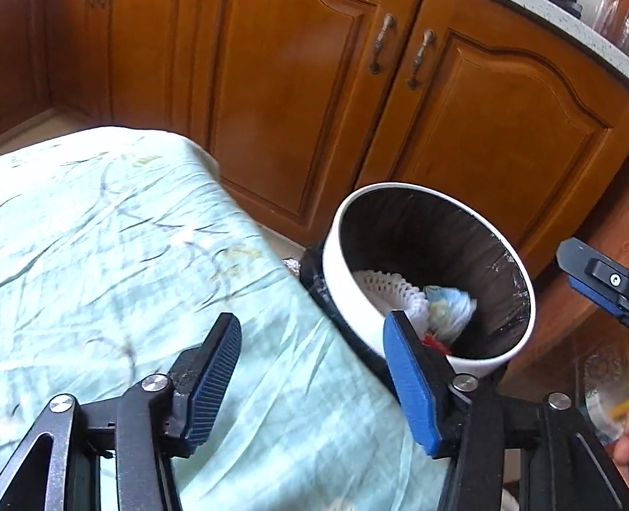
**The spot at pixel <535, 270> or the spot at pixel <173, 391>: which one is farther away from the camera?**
spot at pixel <535, 270>

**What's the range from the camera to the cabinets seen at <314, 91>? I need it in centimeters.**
59.3

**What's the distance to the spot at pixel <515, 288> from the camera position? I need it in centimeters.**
29.0

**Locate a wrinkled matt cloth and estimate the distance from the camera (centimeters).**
<50, 268>, 20.0 cm

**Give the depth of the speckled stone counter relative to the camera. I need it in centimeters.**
30.6

